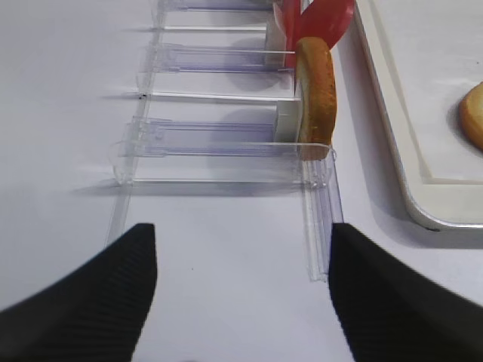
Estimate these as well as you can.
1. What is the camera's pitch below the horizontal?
59 deg
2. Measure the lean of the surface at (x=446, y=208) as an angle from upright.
89 deg
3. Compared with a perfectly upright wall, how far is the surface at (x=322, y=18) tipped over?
47 deg
